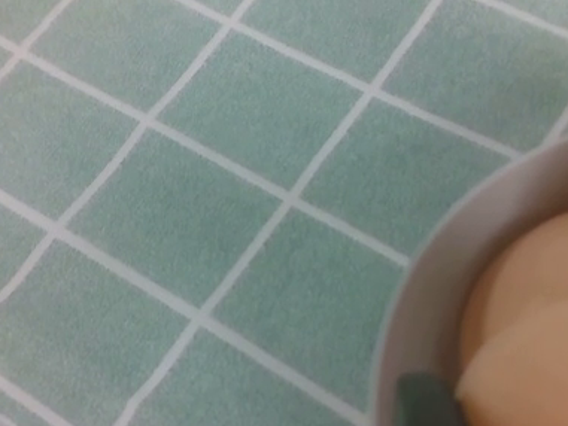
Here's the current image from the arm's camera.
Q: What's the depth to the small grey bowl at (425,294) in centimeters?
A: 17.9 cm
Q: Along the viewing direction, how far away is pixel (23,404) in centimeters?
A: 20.8 cm
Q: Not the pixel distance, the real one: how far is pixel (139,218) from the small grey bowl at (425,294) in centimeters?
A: 8.3 cm
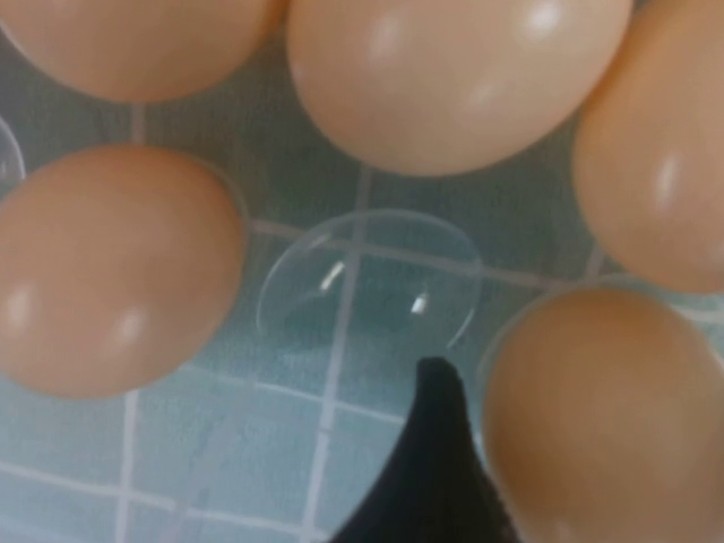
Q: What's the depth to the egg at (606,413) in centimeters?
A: 10.4 cm
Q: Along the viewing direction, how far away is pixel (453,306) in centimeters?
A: 14.3 cm
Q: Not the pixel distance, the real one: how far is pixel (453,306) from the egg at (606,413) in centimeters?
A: 4.5 cm
